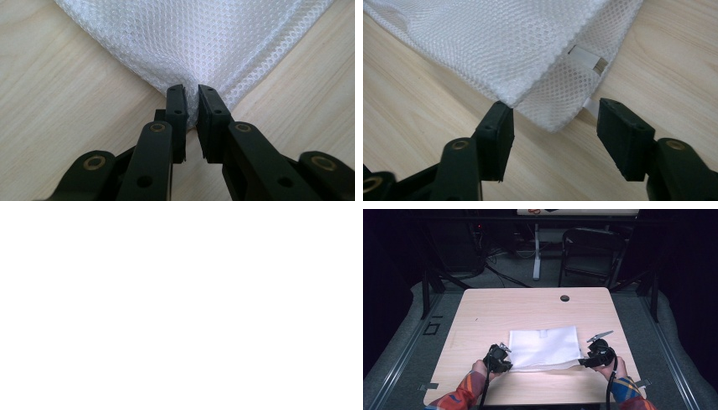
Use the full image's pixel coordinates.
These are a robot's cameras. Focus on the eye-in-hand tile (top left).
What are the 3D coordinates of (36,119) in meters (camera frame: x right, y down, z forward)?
(-0.087, 0.012, 0.111)

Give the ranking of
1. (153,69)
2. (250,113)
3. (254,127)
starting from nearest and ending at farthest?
(254,127) < (153,69) < (250,113)

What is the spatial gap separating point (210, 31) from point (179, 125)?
0.071m

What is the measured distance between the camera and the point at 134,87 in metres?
0.118

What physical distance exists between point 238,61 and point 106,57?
0.084m

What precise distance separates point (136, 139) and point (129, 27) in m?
0.068

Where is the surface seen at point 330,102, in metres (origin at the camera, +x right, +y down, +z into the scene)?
(0.108, 0.001, 0.128)

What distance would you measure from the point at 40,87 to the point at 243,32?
0.438 ft

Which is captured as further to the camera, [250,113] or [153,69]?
[250,113]

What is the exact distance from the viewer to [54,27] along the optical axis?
118 mm

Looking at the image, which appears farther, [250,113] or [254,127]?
[250,113]

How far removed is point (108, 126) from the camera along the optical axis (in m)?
0.114

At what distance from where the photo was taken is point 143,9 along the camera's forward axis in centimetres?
10.6

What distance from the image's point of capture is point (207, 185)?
0.377 feet

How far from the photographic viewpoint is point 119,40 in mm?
101

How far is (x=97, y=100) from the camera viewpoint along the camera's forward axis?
0.115m

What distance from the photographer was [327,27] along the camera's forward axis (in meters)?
0.133
